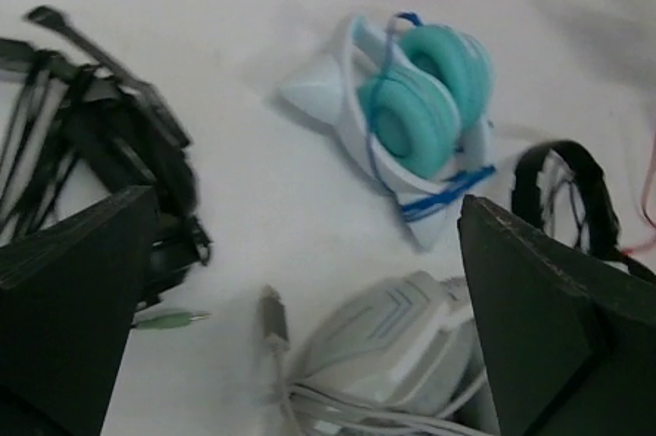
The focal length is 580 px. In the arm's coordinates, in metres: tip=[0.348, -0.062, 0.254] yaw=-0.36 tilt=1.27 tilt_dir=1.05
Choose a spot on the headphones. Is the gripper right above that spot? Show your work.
Headphones: at (410, 120)
Going straight down, the gripper lands at: (153, 275)
Error right in the image ~ 0.158 m
Error up in the image ~ 0.113 m
Image right, in the arm's axes = (cos(yaw), sin(yaw)) = (cos(-0.36), sin(-0.36)) = (0.936, -0.352)
Image up, in the arm's axes = (-sin(yaw), cos(yaw)) = (0.352, 0.936)
Move = error right * image right + error up * image up = 0.158 * (0.936, -0.352) + 0.113 * (0.352, 0.936) = (0.188, 0.050) m
Target = tip + move = (0.348, -0.062) + (0.188, 0.050) = (0.536, -0.012) m
Length of the move = sqrt(0.188**2 + 0.050**2) = 0.195 m
Lined up (within 0.02 m)? 0.195 >= 0.02, so no
